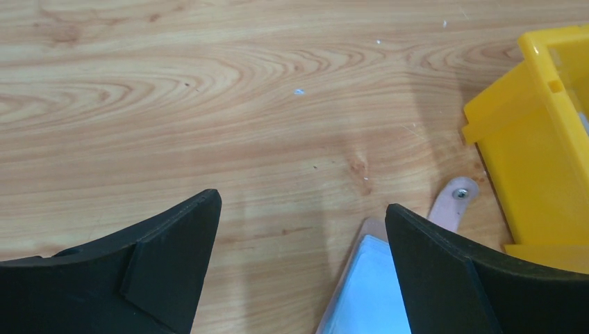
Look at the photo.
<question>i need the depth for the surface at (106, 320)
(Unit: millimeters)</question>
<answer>Approx. 68 millimeters</answer>
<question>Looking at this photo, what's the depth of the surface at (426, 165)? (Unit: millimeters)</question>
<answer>Approx. 222 millimeters</answer>
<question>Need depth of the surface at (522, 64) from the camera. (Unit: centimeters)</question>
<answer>Approx. 17 centimeters</answer>
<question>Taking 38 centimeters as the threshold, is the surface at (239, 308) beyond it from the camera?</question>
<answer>Nope</answer>
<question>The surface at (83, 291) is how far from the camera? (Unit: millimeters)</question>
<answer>Approx. 60 millimeters</answer>
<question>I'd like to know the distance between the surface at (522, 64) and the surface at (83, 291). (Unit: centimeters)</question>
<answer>Approx. 22 centimeters</answer>
